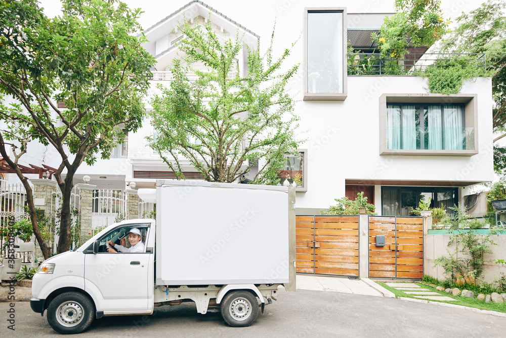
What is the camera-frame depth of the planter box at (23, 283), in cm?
979.7
